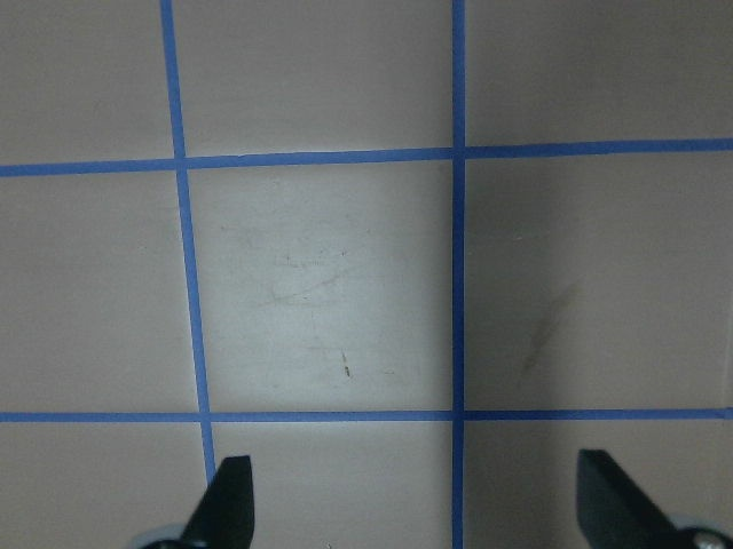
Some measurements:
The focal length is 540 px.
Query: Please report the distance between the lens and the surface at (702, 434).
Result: From the viewpoint of this photo, the surface at (702, 434) is 48.4 centimetres away.
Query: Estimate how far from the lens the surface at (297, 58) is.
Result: The picture puts the surface at (297, 58) at a depth of 43.4 centimetres.
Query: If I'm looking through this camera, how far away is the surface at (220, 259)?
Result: The z-distance from the camera to the surface at (220, 259) is 47.5 centimetres.
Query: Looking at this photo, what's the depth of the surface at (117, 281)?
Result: The depth at the surface at (117, 281) is 48.4 centimetres.
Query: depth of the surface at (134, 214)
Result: The picture puts the surface at (134, 214) at a depth of 47.1 centimetres.
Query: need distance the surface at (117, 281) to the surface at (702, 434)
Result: A straight line from the surface at (117, 281) to the surface at (702, 434) would be 54.8 centimetres long.
